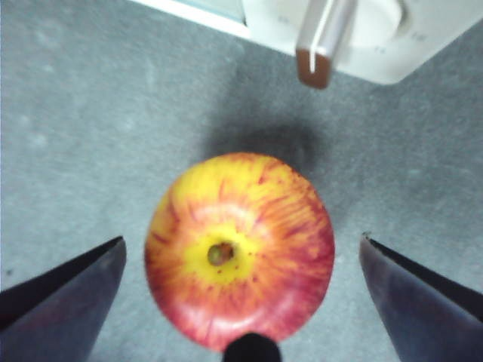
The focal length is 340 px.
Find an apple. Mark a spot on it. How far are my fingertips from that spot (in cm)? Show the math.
Where the fingertips would meet: pixel (247, 245), depth ~ 13.4 cm
Apple: pixel (238, 252), depth ~ 10.7 cm
Forward = object depth - fingertip depth = 10.7 - 13.4 = -2.7 cm
Right of the fingertips ~ -0.3 cm
Down from the fingertips ~ -0.3 cm
Distance = sqrt(forward**2 + right**2 + down**2) = sqrt((-2.7)**2 + (-0.3)**2 + (-0.3)**2) = 2.7 cm
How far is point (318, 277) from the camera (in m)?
0.11
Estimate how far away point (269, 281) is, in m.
0.10
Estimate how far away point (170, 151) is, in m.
0.18
